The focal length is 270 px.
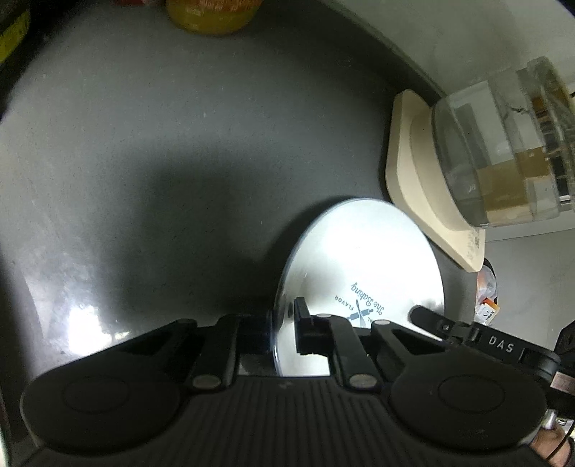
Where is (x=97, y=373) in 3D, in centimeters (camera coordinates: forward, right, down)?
(5.3, -5.1, 3.6)

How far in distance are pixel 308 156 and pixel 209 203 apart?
84 millimetres

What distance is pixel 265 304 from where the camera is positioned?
0.163 meters

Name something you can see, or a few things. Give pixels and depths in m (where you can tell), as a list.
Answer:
- white plate (359, 258): 0.190 m
- grey counter (144, 143): 0.136 m
- glass kettle (503, 161)

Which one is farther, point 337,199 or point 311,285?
point 337,199

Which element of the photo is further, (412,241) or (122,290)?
(412,241)

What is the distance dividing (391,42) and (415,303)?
0.263 m

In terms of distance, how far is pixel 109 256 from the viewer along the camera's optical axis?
122 millimetres

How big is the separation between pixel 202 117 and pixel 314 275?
0.415 feet

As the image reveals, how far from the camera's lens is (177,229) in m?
0.143

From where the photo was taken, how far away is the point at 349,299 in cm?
18.5

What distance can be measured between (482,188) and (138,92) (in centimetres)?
26.4

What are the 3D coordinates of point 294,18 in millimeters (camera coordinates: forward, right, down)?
(194, 10, -215)

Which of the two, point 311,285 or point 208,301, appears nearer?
point 208,301

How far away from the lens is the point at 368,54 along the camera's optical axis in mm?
223

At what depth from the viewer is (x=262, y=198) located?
0.559ft

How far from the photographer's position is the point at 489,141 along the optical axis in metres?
0.150

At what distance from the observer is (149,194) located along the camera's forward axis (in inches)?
5.37
